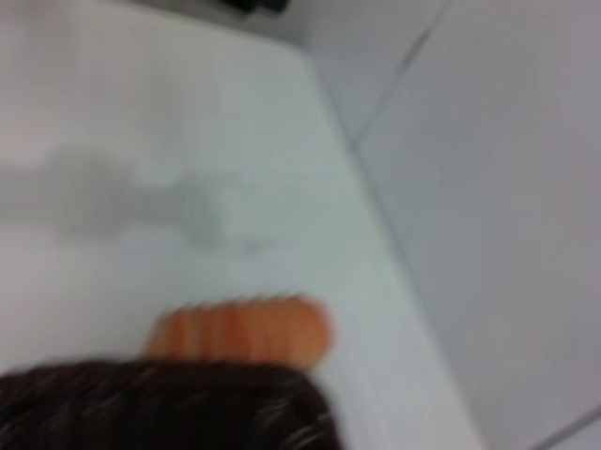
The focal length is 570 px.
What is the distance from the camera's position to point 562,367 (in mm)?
434

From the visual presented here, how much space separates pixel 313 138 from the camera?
2.277ft

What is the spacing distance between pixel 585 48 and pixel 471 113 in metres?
0.117

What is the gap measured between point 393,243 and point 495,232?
0.453 ft

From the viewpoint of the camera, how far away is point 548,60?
0.460 metres

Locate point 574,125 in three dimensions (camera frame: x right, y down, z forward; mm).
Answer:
(203, -77, 436)

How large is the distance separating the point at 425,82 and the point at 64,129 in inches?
13.97

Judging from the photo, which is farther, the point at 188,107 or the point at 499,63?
the point at 188,107

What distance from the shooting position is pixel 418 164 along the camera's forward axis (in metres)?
0.591

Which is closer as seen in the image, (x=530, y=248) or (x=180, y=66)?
(x=530, y=248)

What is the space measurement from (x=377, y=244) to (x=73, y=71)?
0.361 m

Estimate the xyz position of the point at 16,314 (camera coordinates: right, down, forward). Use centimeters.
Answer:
(-19.8, 6.0, 39.1)

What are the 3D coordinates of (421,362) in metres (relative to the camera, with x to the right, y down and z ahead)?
(0.106, 0.127, 0.530)

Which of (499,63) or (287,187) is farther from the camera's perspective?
(287,187)

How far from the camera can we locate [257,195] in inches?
22.82

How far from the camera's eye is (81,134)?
0.528 m

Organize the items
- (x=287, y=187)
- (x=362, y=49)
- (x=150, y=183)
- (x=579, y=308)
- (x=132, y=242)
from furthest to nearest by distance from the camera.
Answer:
1. (x=362, y=49)
2. (x=287, y=187)
3. (x=150, y=183)
4. (x=132, y=242)
5. (x=579, y=308)

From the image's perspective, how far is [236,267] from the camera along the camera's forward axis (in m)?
0.504

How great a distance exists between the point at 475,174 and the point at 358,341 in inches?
7.31

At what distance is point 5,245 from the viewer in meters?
0.421

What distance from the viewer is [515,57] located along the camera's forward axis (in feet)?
1.608

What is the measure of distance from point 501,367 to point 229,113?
1.283ft

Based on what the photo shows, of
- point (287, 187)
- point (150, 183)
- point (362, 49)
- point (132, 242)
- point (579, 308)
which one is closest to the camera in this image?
point (579, 308)
